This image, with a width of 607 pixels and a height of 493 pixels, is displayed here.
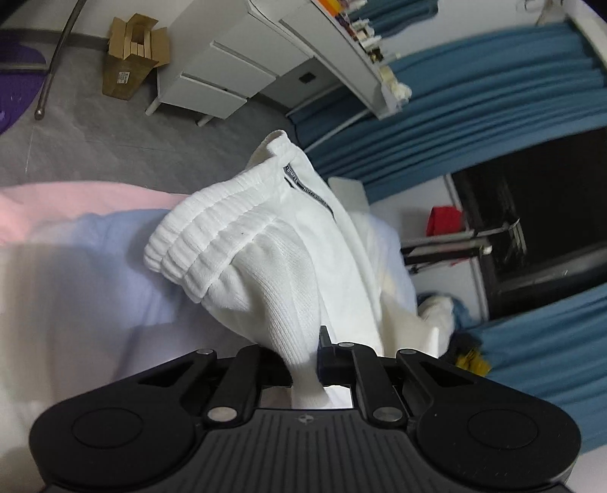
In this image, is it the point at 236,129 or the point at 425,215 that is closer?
the point at 236,129

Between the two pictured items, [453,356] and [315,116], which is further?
[315,116]

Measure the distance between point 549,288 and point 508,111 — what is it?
1.249 m

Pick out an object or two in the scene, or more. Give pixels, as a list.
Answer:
- cardboard box (131,53)
- pastel bed cover (76,273)
- white knit garment (266,243)
- dark window (531,212)

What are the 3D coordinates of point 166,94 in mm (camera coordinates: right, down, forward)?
(-576, -681, 859)

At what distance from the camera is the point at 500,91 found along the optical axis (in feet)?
4.329

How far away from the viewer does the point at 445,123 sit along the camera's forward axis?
5.167 ft

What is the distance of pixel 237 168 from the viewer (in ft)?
4.596

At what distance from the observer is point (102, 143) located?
764 mm

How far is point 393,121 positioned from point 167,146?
4.849 ft

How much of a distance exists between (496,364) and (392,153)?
5.313 feet

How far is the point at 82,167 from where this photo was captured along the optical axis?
0.688 metres

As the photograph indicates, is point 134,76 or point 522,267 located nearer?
point 134,76

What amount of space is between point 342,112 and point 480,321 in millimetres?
1774

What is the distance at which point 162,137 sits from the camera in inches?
40.01

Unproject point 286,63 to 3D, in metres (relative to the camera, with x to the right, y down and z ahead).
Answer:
(-0.100, -0.819, 0.929)

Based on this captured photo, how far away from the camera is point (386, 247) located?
0.688 metres

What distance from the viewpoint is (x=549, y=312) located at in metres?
1.241
